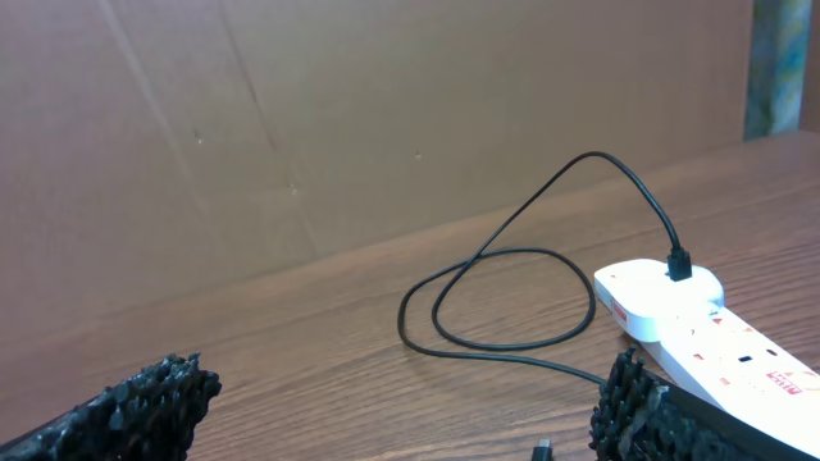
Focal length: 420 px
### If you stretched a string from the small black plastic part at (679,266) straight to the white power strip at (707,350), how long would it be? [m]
0.057

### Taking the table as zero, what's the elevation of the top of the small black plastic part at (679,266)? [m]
0.083

